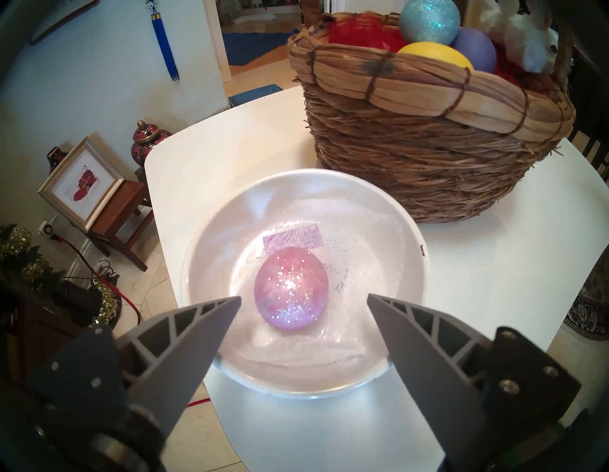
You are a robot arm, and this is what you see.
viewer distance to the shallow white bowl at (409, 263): 133 millimeters
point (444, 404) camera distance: 62 millimeters
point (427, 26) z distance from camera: 117 millimeters
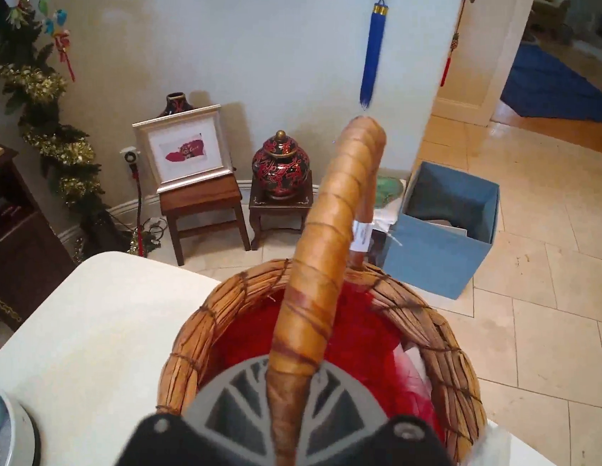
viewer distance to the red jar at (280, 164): 1242 millimeters
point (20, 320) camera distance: 969 millimeters
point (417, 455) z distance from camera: 66 millimeters
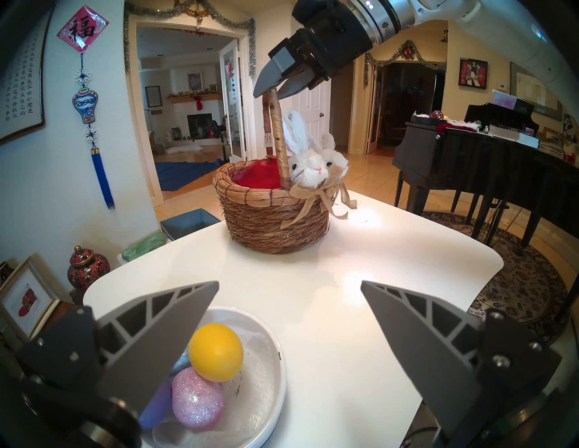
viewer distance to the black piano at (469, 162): 964 millimeters
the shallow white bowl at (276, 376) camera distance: 169 millimeters
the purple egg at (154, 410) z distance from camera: 118 millimeters
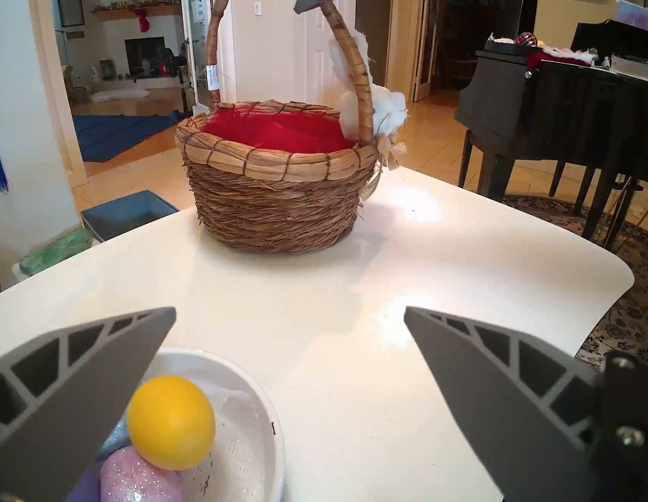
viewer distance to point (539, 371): 72 millimeters
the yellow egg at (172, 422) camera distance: 151 millimeters
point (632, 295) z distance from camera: 1536 millimeters
